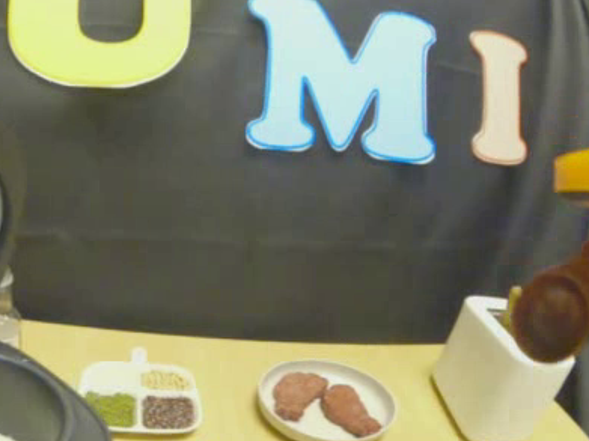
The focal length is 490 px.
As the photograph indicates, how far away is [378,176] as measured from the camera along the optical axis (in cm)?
90.4

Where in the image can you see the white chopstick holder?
[490,395]

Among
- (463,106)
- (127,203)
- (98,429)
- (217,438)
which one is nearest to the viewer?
(98,429)

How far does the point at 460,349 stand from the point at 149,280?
1.872 feet

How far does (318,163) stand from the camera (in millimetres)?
863

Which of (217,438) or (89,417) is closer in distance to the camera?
(89,417)

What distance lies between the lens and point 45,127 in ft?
2.32

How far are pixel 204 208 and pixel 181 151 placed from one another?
118 mm

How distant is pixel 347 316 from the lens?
37.94 inches

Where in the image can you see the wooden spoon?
(558, 306)

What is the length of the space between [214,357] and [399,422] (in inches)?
13.37

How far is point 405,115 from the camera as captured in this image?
2.931ft

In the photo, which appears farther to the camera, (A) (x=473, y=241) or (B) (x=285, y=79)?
(A) (x=473, y=241)

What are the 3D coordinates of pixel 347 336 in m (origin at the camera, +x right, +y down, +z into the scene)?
(0.121, 0.261, 0.977)

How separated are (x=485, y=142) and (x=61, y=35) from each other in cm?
84.7

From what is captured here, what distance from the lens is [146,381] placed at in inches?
24.77

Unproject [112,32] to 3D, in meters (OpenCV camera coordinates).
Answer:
(-0.272, -0.361, 0.705)

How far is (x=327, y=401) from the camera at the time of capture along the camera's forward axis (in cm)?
68.3

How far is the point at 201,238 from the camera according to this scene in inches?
32.85
